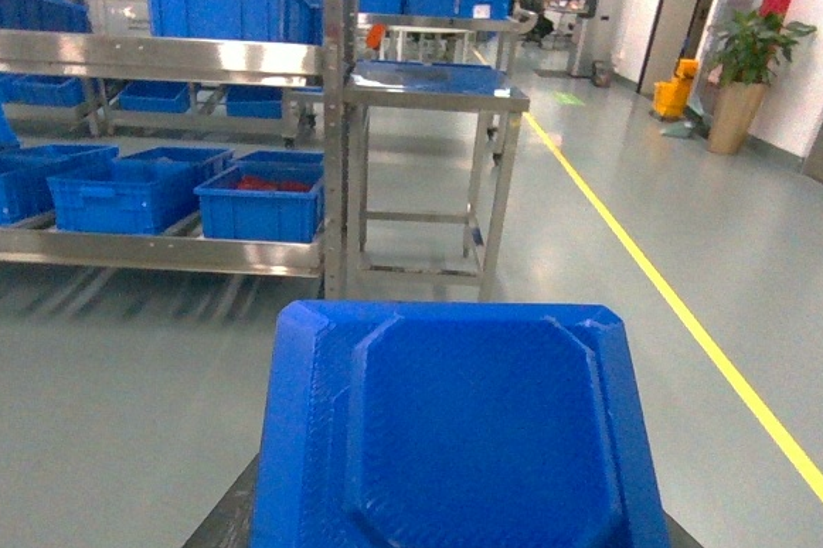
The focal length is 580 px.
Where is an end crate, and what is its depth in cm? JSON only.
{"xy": [261, 201], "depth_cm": 167.9}
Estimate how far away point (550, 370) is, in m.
0.068
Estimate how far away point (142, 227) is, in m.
1.759
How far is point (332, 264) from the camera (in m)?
1.881
